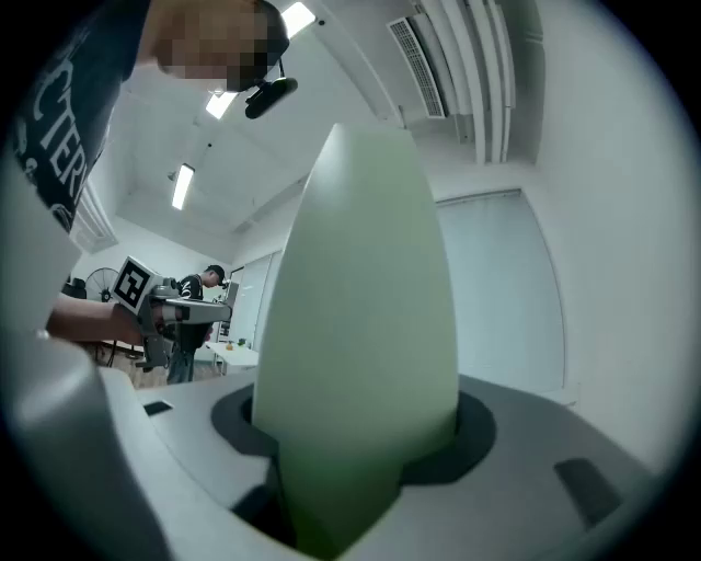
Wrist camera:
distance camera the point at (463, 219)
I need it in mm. Roughly 1192 mm.
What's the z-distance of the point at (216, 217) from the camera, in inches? Roughly 125 in.
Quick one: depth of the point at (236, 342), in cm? Roughly 243 cm.
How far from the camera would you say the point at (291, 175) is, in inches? Roughly 90 in.
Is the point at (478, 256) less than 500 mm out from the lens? No.
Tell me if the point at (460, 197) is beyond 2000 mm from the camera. No.
